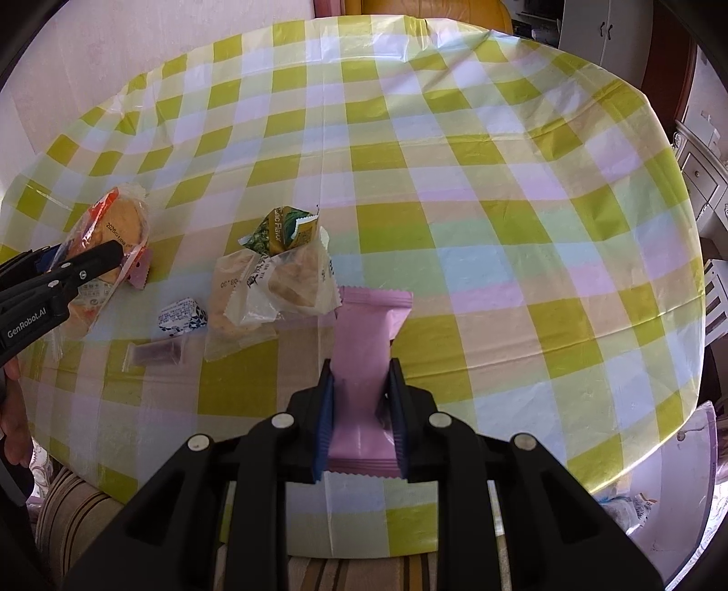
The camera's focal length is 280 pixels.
The pink snack packet @ [366, 346] appears at a camera distance of 0.11 m.
From the lens, the small blue-and-white sweet @ [182, 316] is about 0.16 m away.
The camera sees the spot at pixel [253, 158] at a depth of 0.29 m.
The estimated depth of the green flavour packet @ [282, 230] from the camera is 0.18 m.
Seen from the camera, the spot at pixel [337, 327] lies at a depth of 0.12 m.
